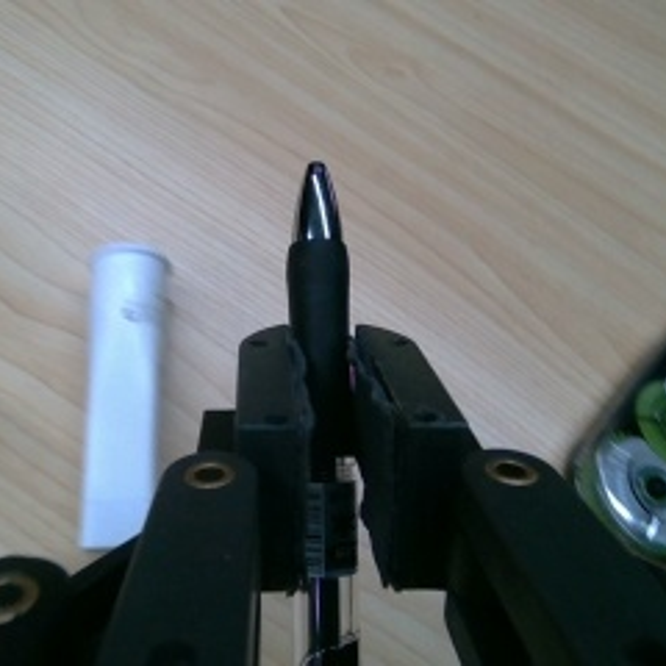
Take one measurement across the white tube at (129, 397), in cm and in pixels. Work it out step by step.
Real span: about 1.9 cm
Opposite edges: (90, 395), (159, 399)
Span in the image = sqrt((159 - 90)^2 + (399 - 395)^2) = 69 px
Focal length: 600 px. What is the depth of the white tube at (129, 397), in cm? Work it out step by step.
Distance = focal length * real span / span in the image = 600 * 1.9 / 69 = 16.5 cm
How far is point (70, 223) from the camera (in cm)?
21.3
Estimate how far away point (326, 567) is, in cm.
8.5
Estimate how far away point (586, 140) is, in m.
0.27
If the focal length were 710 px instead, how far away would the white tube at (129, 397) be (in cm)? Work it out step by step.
Distance = focal length * real span / span in the image = 710 * 1.9 / 69 = 19.6 cm
